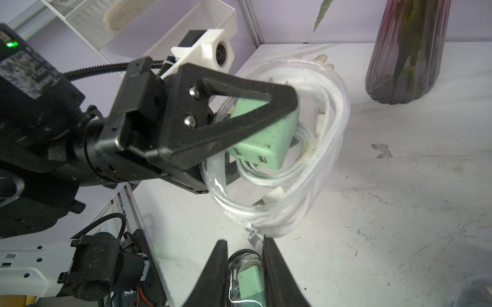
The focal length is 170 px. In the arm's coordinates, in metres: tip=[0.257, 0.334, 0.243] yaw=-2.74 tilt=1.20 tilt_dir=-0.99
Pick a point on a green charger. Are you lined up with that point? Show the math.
Green charger: at (262, 149)
Spot straight below the gripper: (308, 282)
Offset right in the picture ≈ 0.022 m (as if seen from straight overhead; perspective puts the point's pixel left of the landing spot)
Offset up in the picture ≈ 0.042 m
Picture right, in the arm's axes = (cos(yaw), sin(yaw)) = (cos(-2.74), sin(-2.74)) = (-0.920, -0.391)
Picture up, in the arm's axes = (-sin(yaw), cos(yaw)) = (0.391, -0.920)
Move = offset right * picture right + offset up * picture up = 0.022 * (-0.920, -0.391) + 0.042 * (0.391, -0.920) = (-0.004, -0.047) m
Target = tip + move = (0.257, 0.334) + (-0.004, -0.047) = (0.253, 0.287) m
Distance to move = sqrt((-0.004)^2 + (-0.047)^2) = 0.047 m
Lined up (within 0.02 m)? 0.047 >= 0.02, so no
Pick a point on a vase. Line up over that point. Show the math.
Vase: at (402, 75)
Spot straight below the gripper: (308, 282)
Offset right in the picture ≈ 0.226 m
Offset up in the picture ≈ 0.259 m
Picture right, in the arm's axes = (cos(yaw), sin(yaw)) = (cos(-2.74), sin(-2.74)) = (-0.920, -0.391)
Picture up, in the arm's axes = (-sin(yaw), cos(yaw)) = (0.391, -0.920)
Move = offset right * picture right + offset up * picture up = 0.226 * (-0.920, -0.391) + 0.259 * (0.391, -0.920) = (-0.107, -0.327) m
Target = tip + move = (0.257, 0.334) + (-0.107, -0.327) = (0.150, 0.007) m
Distance to move = sqrt((-0.107)^2 + (-0.327)^2) = 0.344 m
Lined up before moving (within 0.02 m)? 0.344 >= 0.02, so no
